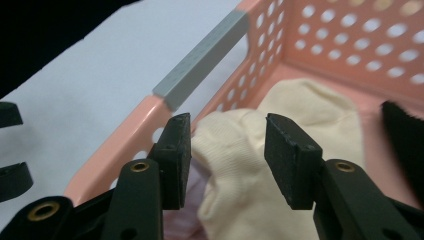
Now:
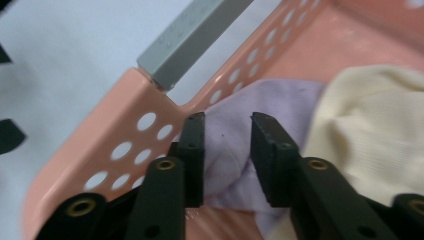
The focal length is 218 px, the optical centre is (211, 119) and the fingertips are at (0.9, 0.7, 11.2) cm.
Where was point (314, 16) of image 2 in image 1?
[271, 70]
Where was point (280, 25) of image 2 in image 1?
[247, 73]
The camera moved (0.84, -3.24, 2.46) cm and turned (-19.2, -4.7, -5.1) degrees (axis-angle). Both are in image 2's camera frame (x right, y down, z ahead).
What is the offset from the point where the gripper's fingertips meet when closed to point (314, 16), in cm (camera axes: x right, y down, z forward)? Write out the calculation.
Same point in image 1: (271, 70)
Lens distortion: small
Corrected for the turn = (271, 70) rotated by (19.2, 4.7, 5.1) degrees = (310, -12)
Disparity in y = -12 − 16 = -28 px
Pixels from centre = -12 − 119 = -131 px
Depth = (focal length × move down − pixels from centre × move ahead) ÷ disparity = (218 × (-3.24) − (-131) × 2.46) ÷ (-28) = (-706.32 − (-322.26)) ÷ (-28) = -384.06 ÷ (-28) = 13.7 cm
Right of the camera = (x − centre x) × depth ÷ focal length = (314 − 211) × 13.7 ÷ 218 = 6.5 cm
Down from the camera = (y − centre y) × depth ÷ focal length = (16 − 119) × 13.7 ÷ 218 = -6.5 cm
Offset = (right, down, depth) − fingertips = (6.5, -6.5, 13.7) − (0.9, 0.7, 11.2) = (5.6, -7.2, 2.5) cm
If I closed now, would that point be between the fingertips? no
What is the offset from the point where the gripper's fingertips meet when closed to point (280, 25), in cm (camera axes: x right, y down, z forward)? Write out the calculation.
Same point in image 1: (247, 73)
Lens distortion: small
Corrected for the turn = (247, 73) rotated by (19.2, 4.7, 5.1) degrees = (281, -9)
Disparity in y = -9 − 25 = -34 px
Pixels from centre = -9 − 119 = -128 px
Depth = (focal length × move down − pixels from centre × move ahead) ÷ disparity = (218 × (-3.24) − (-128) × 2.46) ÷ (-34) = (-706.32 − (-314.88)) ÷ (-34) = -391.44 ÷ (-34) = 11.5 cm
Right of the camera = (x − centre x) × depth ÷ focal length = (280 − 211) × 11.5 ÷ 218 = 3.6 cm
Down from the camera = (y − centre y) × depth ÷ focal length = (25 − 119) × 11.5 ÷ 218 = -5.0 cm
Offset = (right, down, depth) − fingertips = (3.6, -5.0, 11.5) − (0.9, 0.7, 11.2) = (2.7, -5.7, 0.3) cm
If I closed now, would that point be between the fingertips? no
